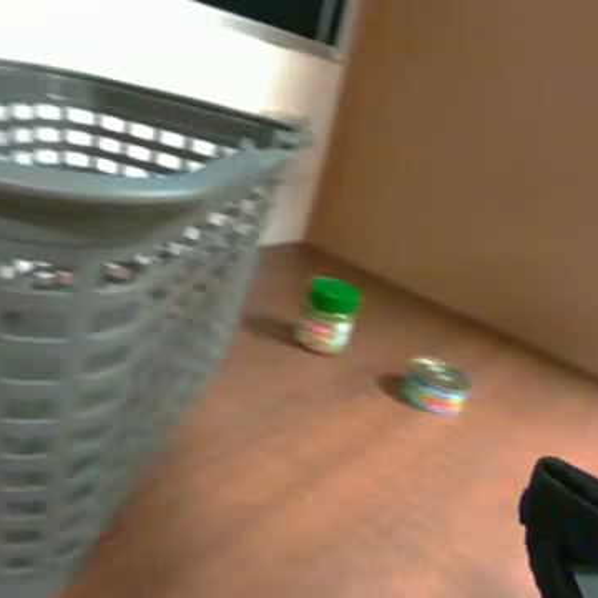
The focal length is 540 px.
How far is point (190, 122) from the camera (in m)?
0.562
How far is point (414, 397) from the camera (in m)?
0.654
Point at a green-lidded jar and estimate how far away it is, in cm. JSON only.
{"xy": [323, 331], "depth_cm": 70.2}
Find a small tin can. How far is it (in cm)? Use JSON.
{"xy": [434, 384], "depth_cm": 64.4}
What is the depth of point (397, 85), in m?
1.009
